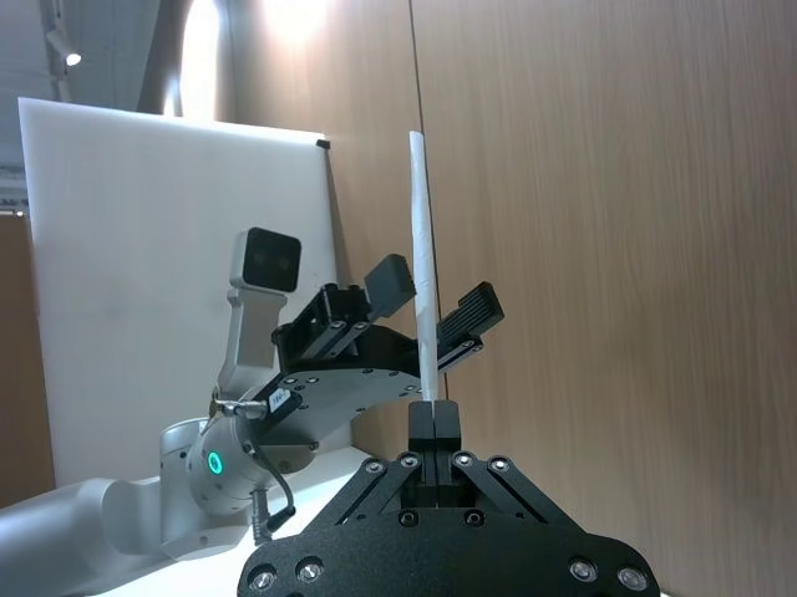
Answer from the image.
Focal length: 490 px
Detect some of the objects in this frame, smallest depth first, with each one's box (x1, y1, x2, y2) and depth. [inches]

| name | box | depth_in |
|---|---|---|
| white board | [20, 100, 336, 486] | 34.7 |
| white board | [102, 448, 367, 597] | 36.1 |
| ceiling spotlight | [46, 29, 82, 67] | 115.2 |
| ceiling spotlight | [57, 78, 72, 103] | 119.8 |

